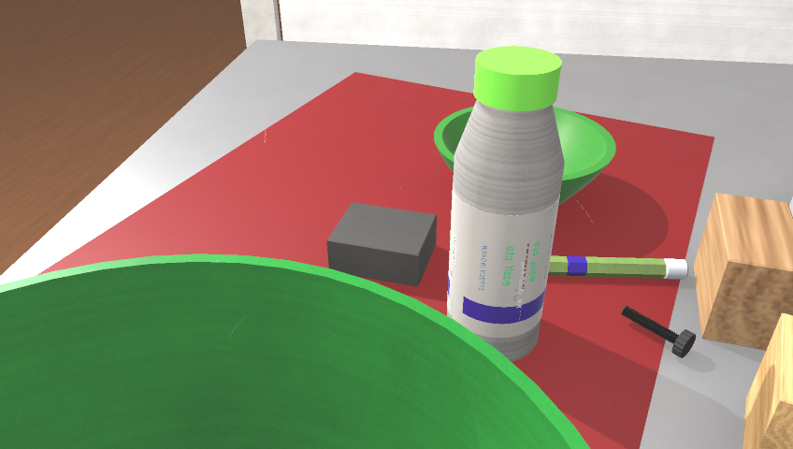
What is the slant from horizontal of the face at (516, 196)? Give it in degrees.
90 deg
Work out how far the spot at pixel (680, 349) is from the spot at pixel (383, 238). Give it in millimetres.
144mm
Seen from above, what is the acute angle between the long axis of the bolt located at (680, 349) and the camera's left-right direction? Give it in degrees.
49 deg
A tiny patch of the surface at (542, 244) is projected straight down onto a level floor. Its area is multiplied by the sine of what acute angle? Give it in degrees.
0 deg
